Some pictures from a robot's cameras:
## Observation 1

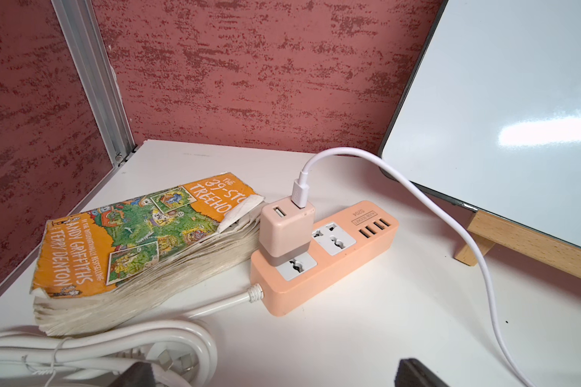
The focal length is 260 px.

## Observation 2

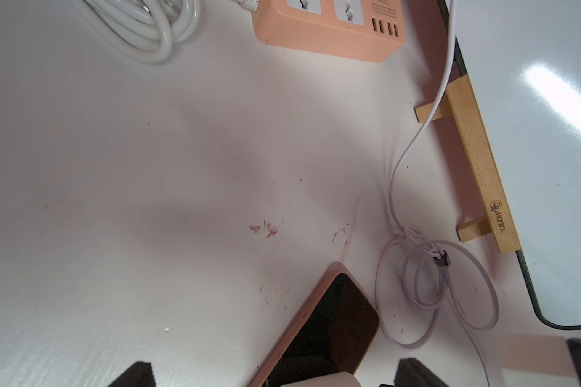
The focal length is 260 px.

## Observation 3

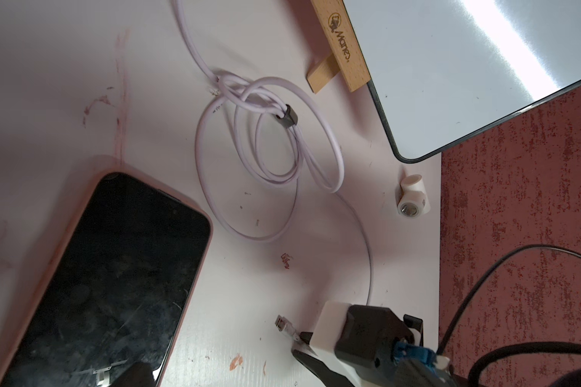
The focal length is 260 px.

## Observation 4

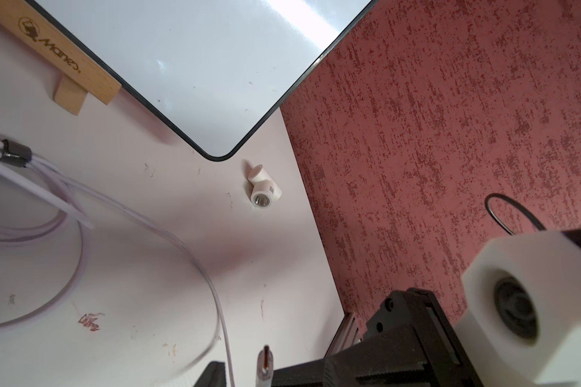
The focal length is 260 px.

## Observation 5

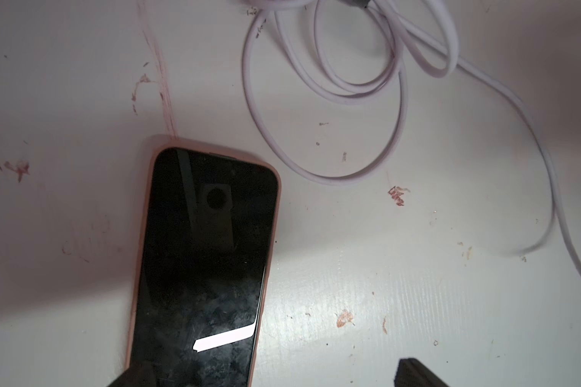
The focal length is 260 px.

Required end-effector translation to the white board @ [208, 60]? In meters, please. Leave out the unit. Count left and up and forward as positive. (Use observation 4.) (0.062, 0.110, 0.216)
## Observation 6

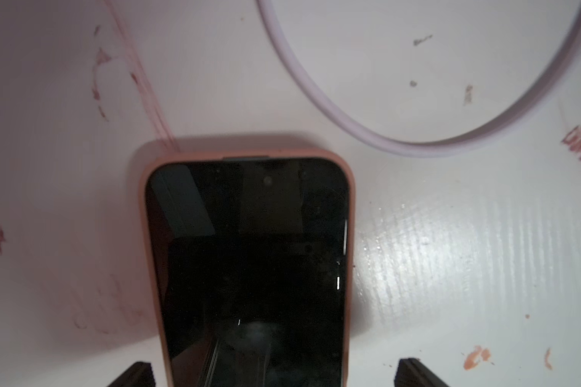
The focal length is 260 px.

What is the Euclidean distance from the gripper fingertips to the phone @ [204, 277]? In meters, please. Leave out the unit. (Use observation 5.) 0.075
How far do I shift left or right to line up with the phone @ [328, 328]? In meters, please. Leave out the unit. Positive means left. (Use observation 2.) -0.046
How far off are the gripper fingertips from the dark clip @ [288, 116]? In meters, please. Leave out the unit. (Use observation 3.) 0.191
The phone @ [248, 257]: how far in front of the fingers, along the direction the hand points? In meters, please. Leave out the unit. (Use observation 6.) 0.019
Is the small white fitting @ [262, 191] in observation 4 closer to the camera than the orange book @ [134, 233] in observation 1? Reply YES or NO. NO
